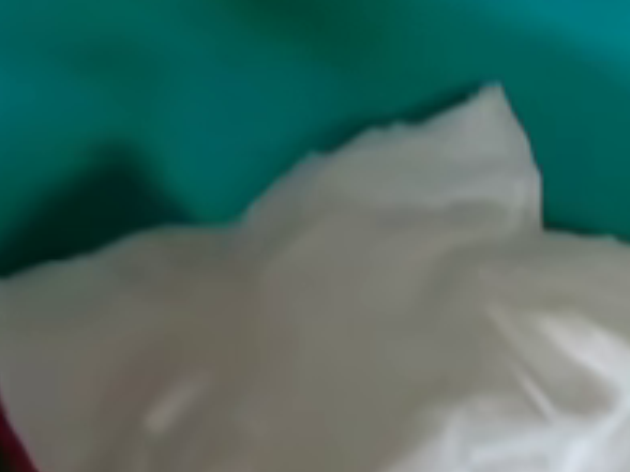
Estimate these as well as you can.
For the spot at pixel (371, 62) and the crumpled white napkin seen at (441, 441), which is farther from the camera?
the spot at pixel (371, 62)
